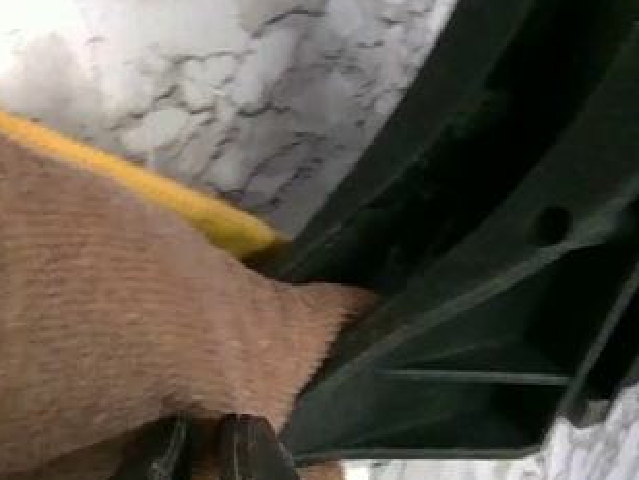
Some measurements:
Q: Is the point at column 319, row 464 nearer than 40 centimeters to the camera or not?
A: yes
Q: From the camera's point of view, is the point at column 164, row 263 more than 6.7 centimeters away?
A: yes
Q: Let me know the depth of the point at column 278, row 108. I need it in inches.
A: 10.2 inches
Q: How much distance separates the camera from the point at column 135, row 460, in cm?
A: 11.6 centimeters
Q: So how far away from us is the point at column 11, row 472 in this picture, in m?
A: 0.119 meters
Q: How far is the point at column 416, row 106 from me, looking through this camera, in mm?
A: 209 millimeters
